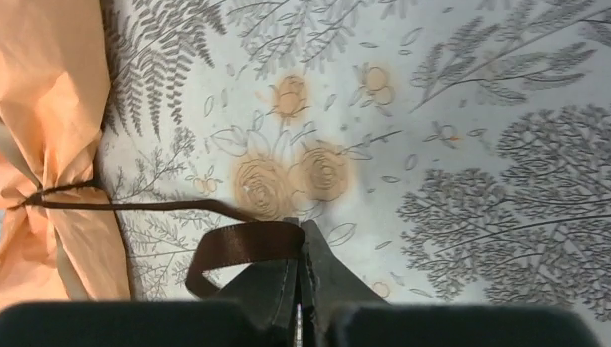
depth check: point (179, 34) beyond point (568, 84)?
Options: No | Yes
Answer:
Yes
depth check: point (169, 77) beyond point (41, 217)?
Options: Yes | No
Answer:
No
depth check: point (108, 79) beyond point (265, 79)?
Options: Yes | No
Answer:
Yes
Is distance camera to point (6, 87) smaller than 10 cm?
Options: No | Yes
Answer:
No
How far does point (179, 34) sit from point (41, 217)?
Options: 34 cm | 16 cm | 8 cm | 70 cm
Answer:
16 cm
